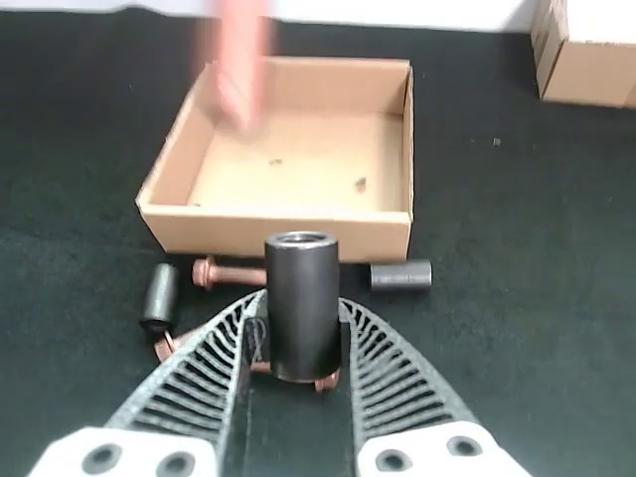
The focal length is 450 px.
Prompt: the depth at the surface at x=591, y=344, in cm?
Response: Approximately 23.7 cm.

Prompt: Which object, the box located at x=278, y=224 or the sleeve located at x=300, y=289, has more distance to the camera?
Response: The box.

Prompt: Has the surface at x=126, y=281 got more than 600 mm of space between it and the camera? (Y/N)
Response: N.

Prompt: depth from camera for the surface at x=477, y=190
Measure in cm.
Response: Approximately 31.3 cm.

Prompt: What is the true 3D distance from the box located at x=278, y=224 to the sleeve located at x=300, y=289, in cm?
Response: Approximately 14.7 cm.

